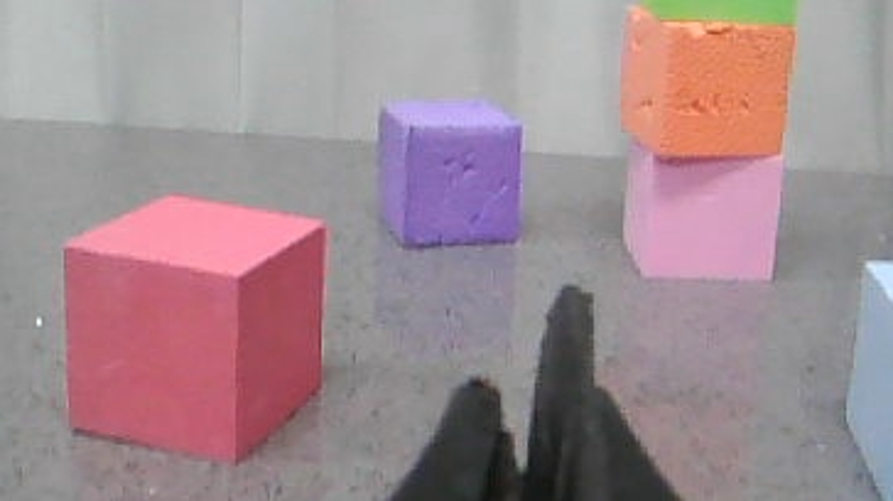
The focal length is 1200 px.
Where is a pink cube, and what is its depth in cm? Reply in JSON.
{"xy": [195, 298], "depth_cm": 35.9}
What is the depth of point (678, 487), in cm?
37.2
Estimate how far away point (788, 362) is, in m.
0.474
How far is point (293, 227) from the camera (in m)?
0.400
